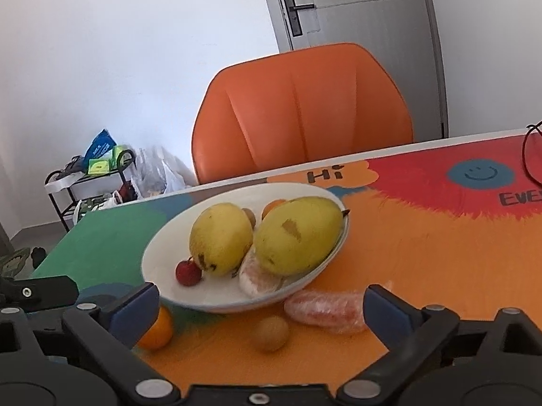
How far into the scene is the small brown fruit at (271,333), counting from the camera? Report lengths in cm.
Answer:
24.0 centimeters or so.
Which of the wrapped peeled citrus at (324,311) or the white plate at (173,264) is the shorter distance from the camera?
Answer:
The wrapped peeled citrus, I think.
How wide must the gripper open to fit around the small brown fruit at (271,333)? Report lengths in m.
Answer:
About 0.029 meters across.
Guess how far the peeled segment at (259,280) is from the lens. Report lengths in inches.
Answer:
About 11.3 inches.
